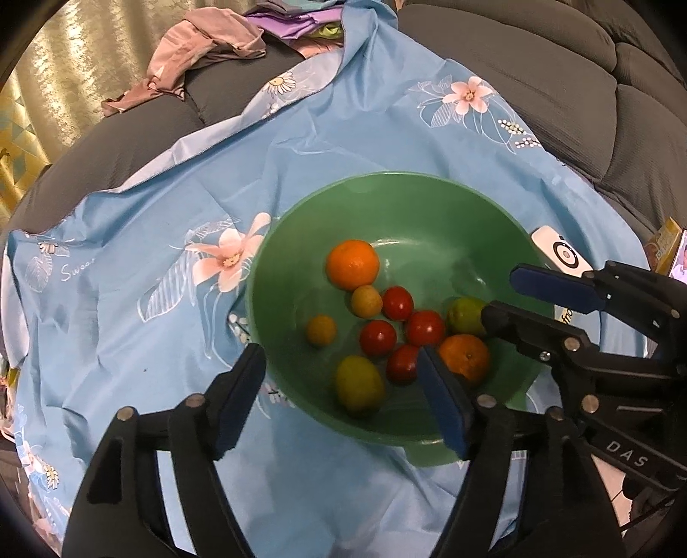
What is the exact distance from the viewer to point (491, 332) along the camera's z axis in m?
0.112

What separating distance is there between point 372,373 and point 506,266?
136 millimetres

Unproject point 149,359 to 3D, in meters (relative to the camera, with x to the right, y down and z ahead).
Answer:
(-0.208, 0.084, 0.216)

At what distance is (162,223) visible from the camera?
332mm

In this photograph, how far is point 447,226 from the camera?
0.228 m

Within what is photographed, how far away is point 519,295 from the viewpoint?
0.170m

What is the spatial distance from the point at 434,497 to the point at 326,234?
0.753ft

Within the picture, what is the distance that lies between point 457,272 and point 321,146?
30.6 cm

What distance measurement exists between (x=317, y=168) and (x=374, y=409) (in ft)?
1.063

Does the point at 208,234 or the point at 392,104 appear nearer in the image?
the point at 208,234

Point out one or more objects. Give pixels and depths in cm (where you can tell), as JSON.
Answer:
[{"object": "green bowl", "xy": [301, 275], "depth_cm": 21.8}, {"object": "grey sofa", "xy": [558, 65]}]

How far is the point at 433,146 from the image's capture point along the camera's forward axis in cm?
38.6

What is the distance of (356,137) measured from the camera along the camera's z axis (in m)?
0.414

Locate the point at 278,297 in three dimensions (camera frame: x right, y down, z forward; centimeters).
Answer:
(-4.9, 1.3, 19.1)

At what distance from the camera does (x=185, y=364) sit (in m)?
0.211

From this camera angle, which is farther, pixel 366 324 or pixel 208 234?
pixel 208 234

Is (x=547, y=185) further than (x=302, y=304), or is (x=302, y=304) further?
(x=547, y=185)

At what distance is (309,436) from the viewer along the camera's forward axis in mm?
160
